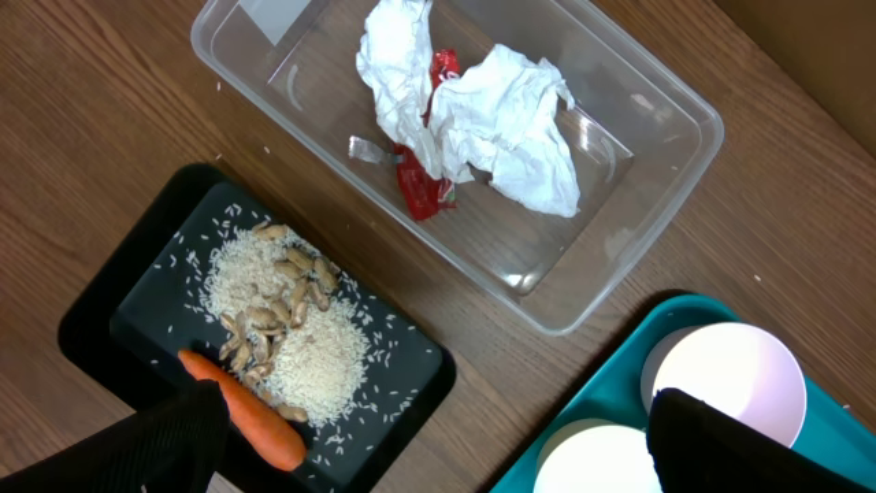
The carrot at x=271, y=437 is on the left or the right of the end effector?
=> left
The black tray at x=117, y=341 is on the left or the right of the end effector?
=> left
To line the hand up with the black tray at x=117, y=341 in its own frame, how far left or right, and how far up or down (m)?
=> left by 0.273 m / down by 0.163 m
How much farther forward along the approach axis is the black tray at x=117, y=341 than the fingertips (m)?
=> 0.228 m
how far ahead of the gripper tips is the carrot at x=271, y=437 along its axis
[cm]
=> 18.2 cm
